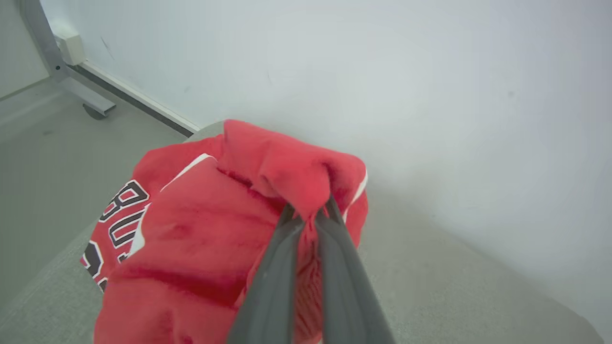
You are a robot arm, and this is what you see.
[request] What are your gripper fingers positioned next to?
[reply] The red fabric
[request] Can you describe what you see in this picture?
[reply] A crumpled red piece of fabric with black and white lettering lies on a grey surface beside a plain white wall, with dark gripper fingers in front of it.
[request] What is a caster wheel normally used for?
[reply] Rolling things along the floor
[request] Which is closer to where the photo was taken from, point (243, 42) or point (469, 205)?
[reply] point (243, 42)
